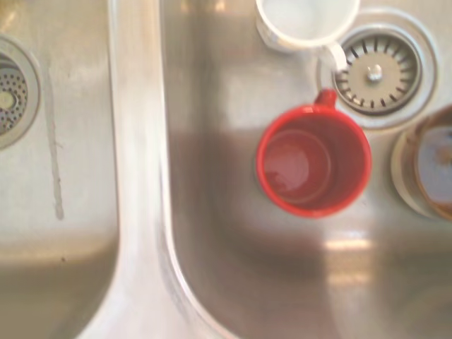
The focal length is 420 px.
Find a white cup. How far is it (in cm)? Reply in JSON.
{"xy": [306, 22], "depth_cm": 40.0}
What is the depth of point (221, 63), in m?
0.41
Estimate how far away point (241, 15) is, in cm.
41.3
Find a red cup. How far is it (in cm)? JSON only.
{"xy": [314, 168], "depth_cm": 42.0}
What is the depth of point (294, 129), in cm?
41.3
